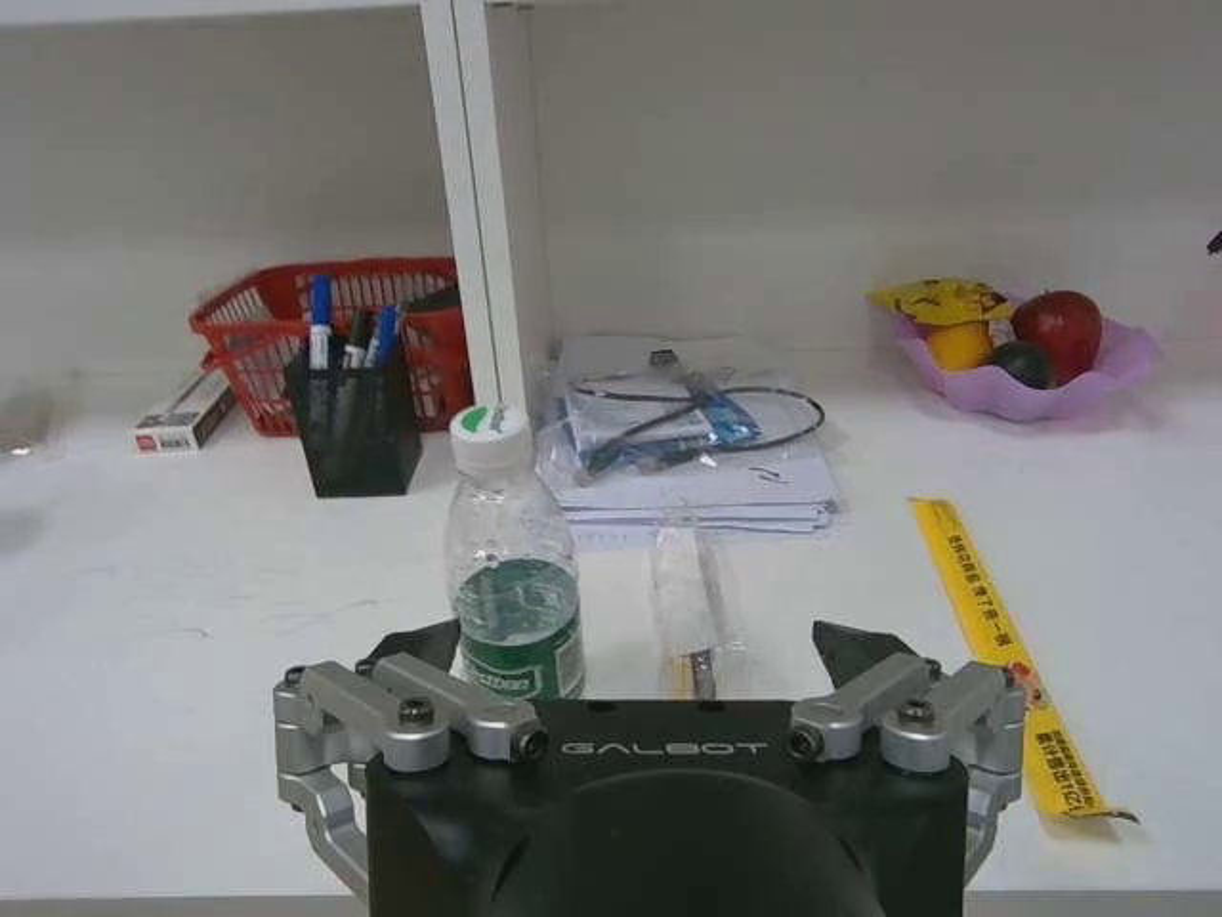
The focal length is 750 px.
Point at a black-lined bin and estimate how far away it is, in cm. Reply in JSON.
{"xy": [358, 430], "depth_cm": 55.8}
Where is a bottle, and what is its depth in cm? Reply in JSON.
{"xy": [510, 568], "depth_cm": 30.9}
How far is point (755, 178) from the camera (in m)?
0.718
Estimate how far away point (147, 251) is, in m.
0.759
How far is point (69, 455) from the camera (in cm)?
66.8
